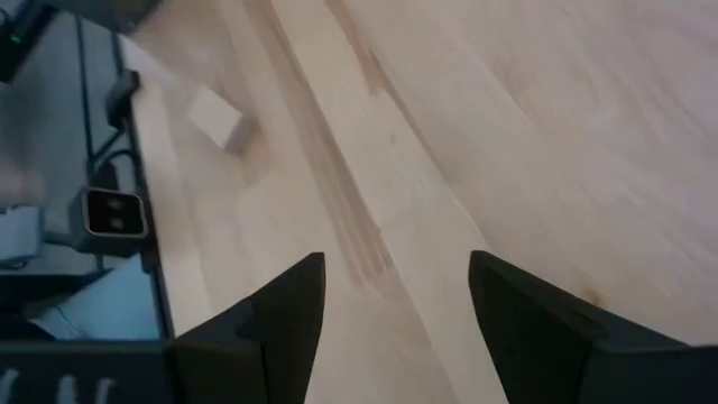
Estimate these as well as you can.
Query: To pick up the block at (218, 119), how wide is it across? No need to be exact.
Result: 3 centimeters
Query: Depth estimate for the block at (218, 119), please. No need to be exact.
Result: 27 centimeters
